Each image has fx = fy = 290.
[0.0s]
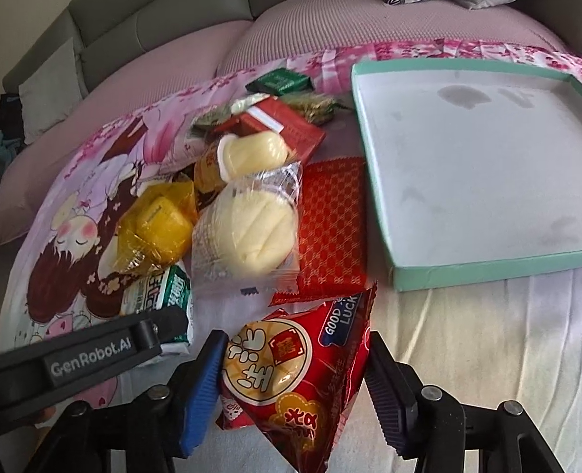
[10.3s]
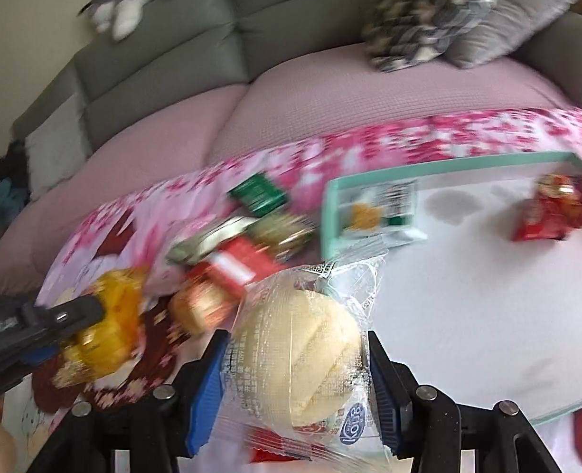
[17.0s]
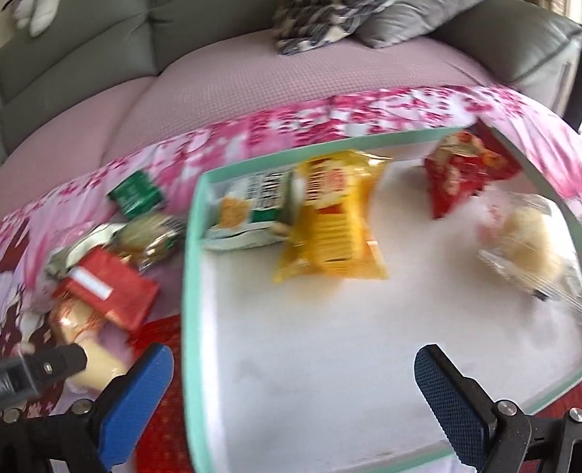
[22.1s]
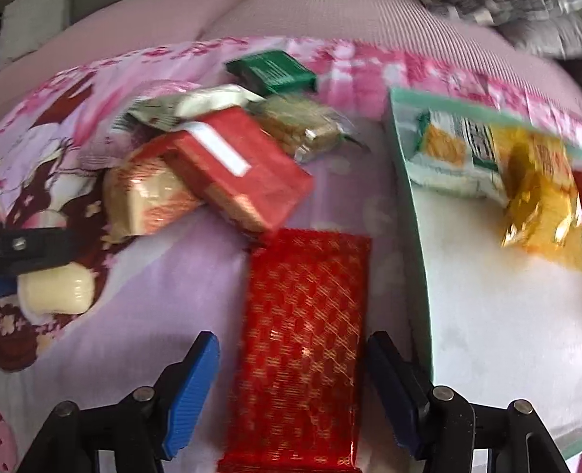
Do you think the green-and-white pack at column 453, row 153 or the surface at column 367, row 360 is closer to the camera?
surface at column 367, row 360
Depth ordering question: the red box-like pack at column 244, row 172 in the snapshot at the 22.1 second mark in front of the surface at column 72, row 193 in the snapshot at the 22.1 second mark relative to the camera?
yep
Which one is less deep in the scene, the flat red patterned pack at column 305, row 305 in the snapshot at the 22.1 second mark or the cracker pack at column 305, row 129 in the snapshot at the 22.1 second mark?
flat red patterned pack
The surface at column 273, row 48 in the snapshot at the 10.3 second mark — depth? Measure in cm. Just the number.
80.7
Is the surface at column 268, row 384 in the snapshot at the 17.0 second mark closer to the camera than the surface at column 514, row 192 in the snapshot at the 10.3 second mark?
yep
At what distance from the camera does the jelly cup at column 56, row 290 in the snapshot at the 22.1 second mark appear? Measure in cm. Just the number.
11.5
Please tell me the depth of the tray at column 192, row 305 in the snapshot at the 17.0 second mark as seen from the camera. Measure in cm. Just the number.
16.5
